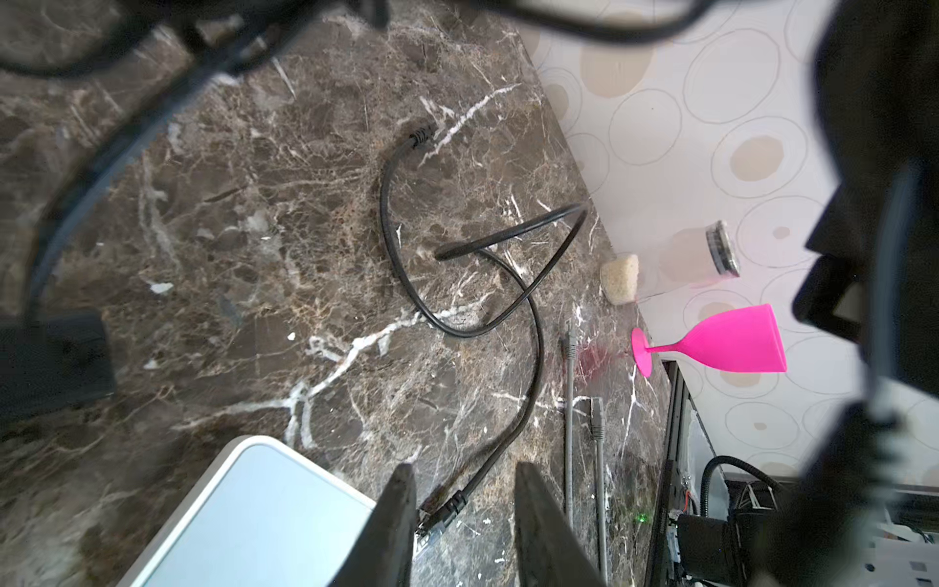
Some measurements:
(1) Please give the three-axis offset from the jaws to the switch at (264, 513). Answer in inches.
Solution: 3.2 inches left, 1.9 inches down and 0.9 inches forward.
(2) distance from fingertips to the jar at (712, 252)? Answer in inches.
Solution: 17.2 inches.
(3) How much more must the gripper move forward for its fingers to be level with the plug at (437, 518)? Answer in inches.
Solution: 2.3 inches.
(4) Which horizontal and vertical shift centers the end effector on the plug at (437, 518)? Answer in inches.
Solution: 0.6 inches left and 4.5 inches down.
(5) gripper pushed 30 inches where it points... still short of the sponge at (620, 277)? Write 1 for yes and 0 for no.
Solution: 0
(6) The sponge at (620, 277) sideways from the fingers: how far? Answer in inches.
Solution: 8.9 inches right.
